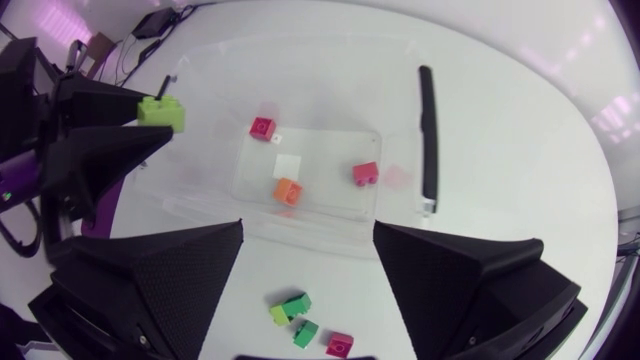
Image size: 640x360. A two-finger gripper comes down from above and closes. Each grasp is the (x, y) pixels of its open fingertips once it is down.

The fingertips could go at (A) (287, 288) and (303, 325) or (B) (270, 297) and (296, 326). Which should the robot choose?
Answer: B

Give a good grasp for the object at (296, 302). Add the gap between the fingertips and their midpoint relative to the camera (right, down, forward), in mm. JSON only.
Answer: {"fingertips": [[267, 307], [320, 300]], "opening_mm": 82, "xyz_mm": [-25, 196, 284]}

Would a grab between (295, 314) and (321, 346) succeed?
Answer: No

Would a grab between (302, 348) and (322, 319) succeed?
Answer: Yes

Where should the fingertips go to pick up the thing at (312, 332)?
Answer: [[294, 324], [317, 339]]

